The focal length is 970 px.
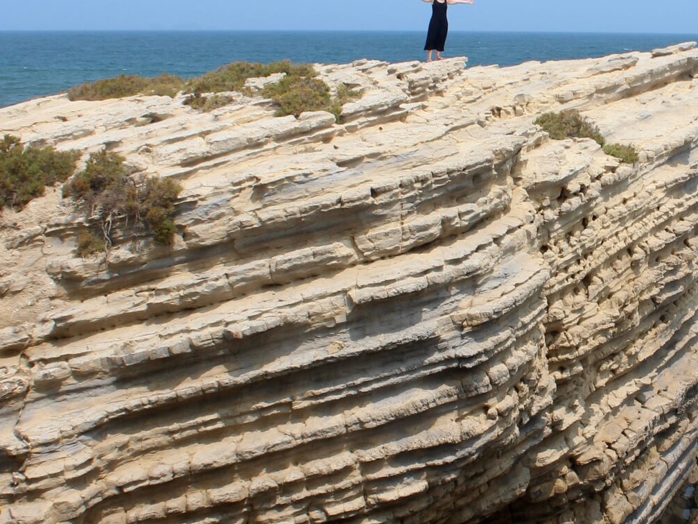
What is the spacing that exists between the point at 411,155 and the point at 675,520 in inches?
433

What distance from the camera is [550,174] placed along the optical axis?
14.0 metres

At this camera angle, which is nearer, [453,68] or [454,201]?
[454,201]

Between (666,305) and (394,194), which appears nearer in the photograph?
(394,194)

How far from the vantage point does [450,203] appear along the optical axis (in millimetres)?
12887

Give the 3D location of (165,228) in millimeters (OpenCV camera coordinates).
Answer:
(-2174, -388, 12007)

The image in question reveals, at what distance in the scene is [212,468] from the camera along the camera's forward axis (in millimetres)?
11917

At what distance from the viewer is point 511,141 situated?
45.0 feet

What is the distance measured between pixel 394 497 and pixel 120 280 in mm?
4359

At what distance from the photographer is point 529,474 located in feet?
46.7

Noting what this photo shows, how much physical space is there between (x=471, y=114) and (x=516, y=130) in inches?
34.0

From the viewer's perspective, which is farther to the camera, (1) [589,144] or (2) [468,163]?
(1) [589,144]

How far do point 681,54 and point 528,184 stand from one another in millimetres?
9540

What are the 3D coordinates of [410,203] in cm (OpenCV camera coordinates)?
(80, -74, 1245)

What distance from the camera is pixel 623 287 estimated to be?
15.1m

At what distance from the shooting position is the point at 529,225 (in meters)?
13.5

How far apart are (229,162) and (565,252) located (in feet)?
16.6

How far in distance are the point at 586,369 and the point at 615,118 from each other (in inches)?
207

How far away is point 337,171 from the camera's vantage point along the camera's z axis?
40.3 ft

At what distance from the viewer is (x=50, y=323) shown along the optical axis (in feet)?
39.5

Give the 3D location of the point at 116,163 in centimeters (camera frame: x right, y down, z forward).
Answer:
(-293, -124, 1289)
